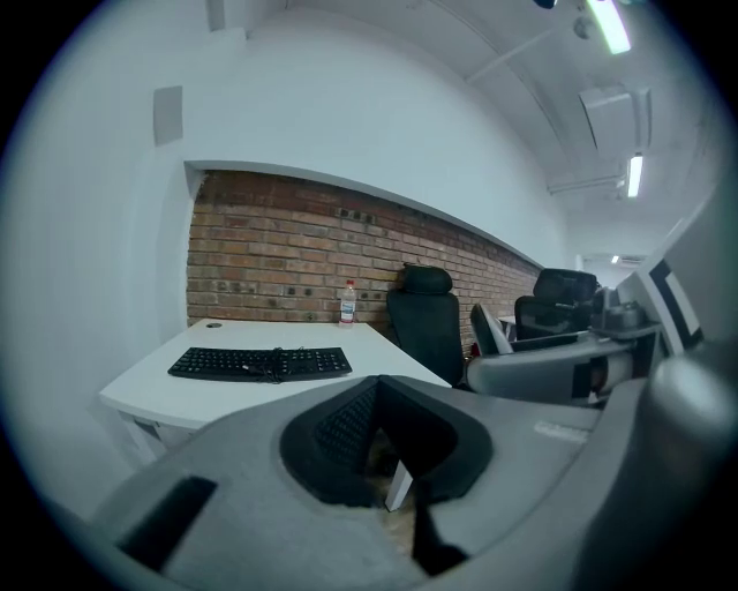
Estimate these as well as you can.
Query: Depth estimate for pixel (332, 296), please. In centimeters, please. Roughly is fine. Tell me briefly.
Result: Close to 85 centimeters.
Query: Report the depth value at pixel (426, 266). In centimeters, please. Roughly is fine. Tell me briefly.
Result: Looks like 106 centimeters.
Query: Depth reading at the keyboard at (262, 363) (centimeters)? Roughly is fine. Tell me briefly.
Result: Approximately 36 centimeters.
